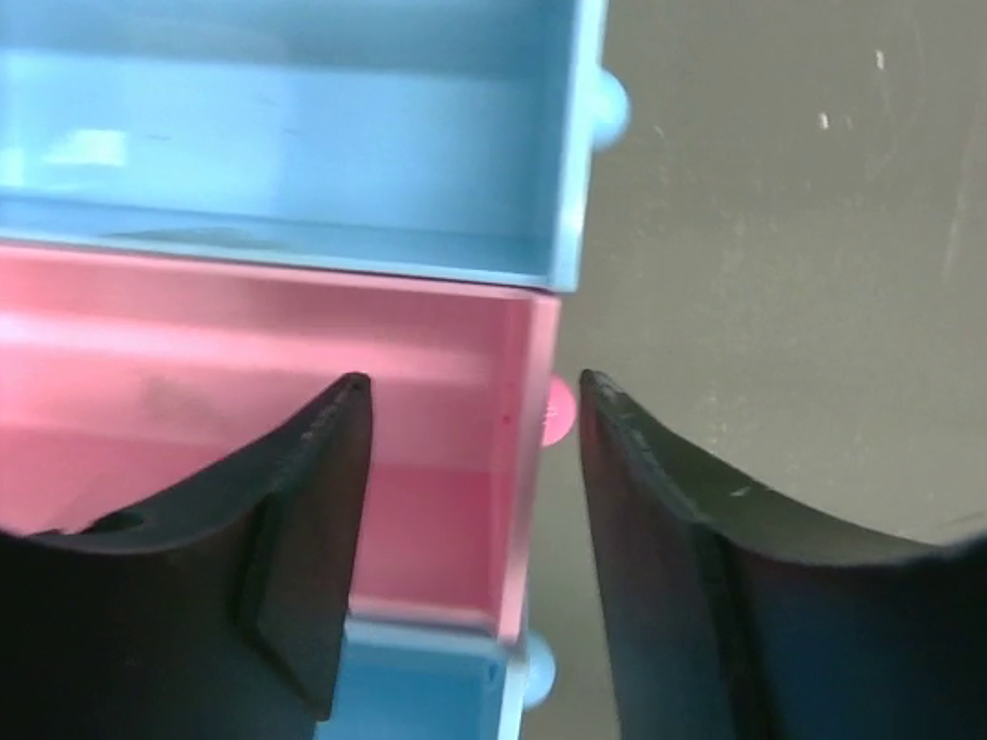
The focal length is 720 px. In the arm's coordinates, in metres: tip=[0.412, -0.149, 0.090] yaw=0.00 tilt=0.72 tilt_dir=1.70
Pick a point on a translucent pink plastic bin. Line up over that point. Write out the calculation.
Translucent pink plastic bin: pixel (52, 386)
Going straight down, the gripper lands at: (499, 331)
Offset right in the picture ≈ -0.139 m
Offset up in the picture ≈ -0.018 m
Picture right, in the arm's axes = (cos(yaw), sin(yaw)) = (cos(0.00), sin(0.00)) = (1.000, 0.000)
Picture up, in the arm's axes = (-sin(yaw), cos(yaw)) = (0.000, 1.000)
Move = offset right · picture right + offset up · picture up = -0.139 · (1.000, 0.000) + (-0.018) · (0.000, 1.000) = (-0.139, -0.018) m
Target = tip + move = (0.412, -0.149) + (-0.139, -0.018) = (0.273, -0.167) m
Length of the move = √((-0.139)² + (-0.018)²) = 0.140 m
Lined up already (within 0.02 m)? 0.140 ≥ 0.02, so no
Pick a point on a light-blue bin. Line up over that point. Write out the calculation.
Light-blue bin: pixel (318, 61)
Going straight down, the gripper lands at: (499, 331)
Offset right in the picture ≈ -0.050 m
Offset up in the picture ≈ 0.077 m
Picture right, in the arm's axes = (cos(yaw), sin(yaw)) = (cos(0.00), sin(0.00)) = (1.000, 0.000)
Picture up, in the arm's axes = (-sin(yaw), cos(yaw)) = (0.000, 1.000)
Move = offset right · picture right + offset up · picture up = -0.050 · (1.000, 0.000) + 0.077 · (0.000, 1.000) = (-0.050, 0.077) m
Target = tip + move = (0.412, -0.149) + (-0.050, 0.077) = (0.362, -0.072) m
Length of the move = √((-0.050)² + 0.077²) = 0.092 m
Lined up already (within 0.02 m)? 0.092 ≥ 0.02, so no
